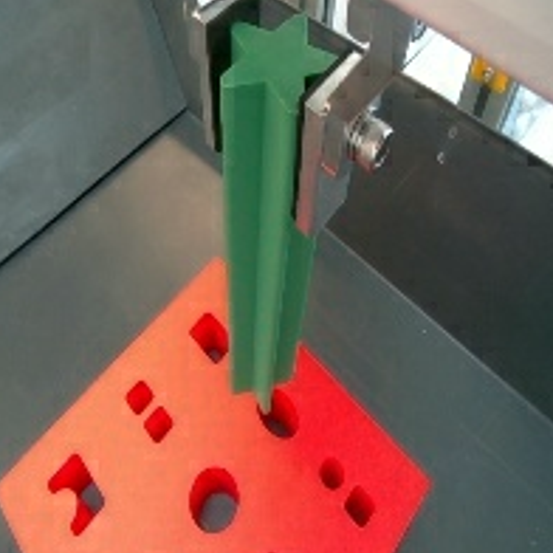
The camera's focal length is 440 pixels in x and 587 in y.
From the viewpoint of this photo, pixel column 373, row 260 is 19 inches away.
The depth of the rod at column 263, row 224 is 6 inches.
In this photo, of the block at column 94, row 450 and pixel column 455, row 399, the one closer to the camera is the block at column 94, row 450.
